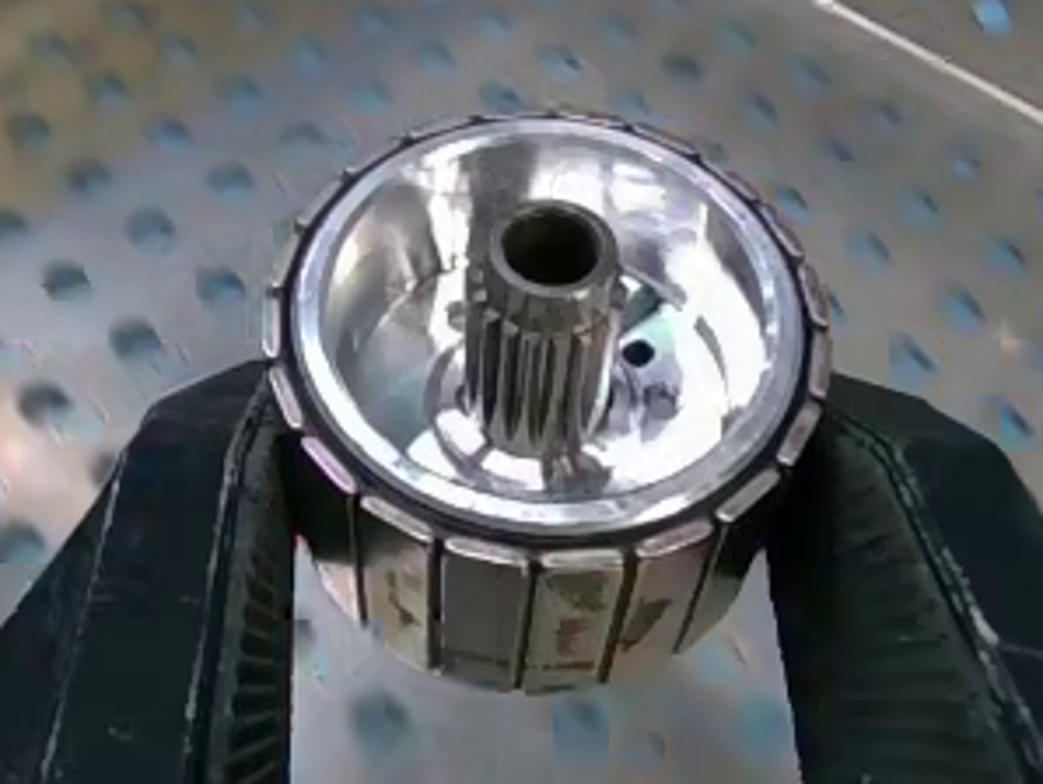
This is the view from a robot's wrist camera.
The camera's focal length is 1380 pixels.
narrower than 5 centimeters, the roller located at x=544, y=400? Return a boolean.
True
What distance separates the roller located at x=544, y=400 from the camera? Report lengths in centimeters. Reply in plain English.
The roller located at x=544, y=400 lies at roughly 8.3 centimeters from the camera.
